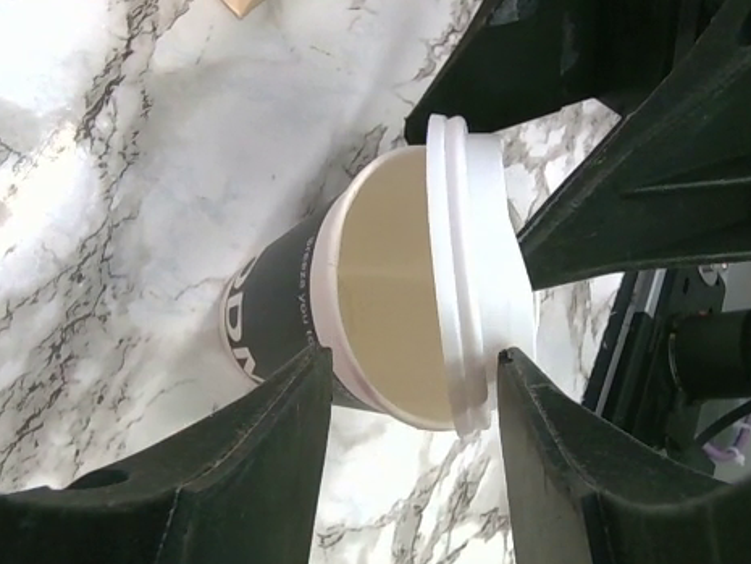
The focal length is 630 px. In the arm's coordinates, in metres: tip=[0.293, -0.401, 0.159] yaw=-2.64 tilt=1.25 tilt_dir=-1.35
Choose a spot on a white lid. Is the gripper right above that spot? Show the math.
White lid: pixel (485, 291)
Spot straight below the gripper: (413, 362)
Gap right in the image ≈ 0.007 m
Gap up in the image ≈ 0.015 m
Image right, in the arm's axes = (cos(yaw), sin(yaw)) = (cos(-2.64), sin(-2.64)) = (-0.877, -0.481)
Image up, in the arm's axes = (-sin(yaw), cos(yaw)) = (0.481, -0.877)
Move = gap right · image right + gap up · image up = 0.007 · (-0.877, -0.481) + 0.015 · (0.481, -0.877) = (0.001, -0.017) m
Goal = tip + move = (0.293, -0.401) + (0.001, -0.017) = (0.294, -0.418) m
Distance to move = √(0.001² + (-0.017)²) = 0.017 m
Lined up (within 0.02 m)? 0.017 < 0.02, so yes
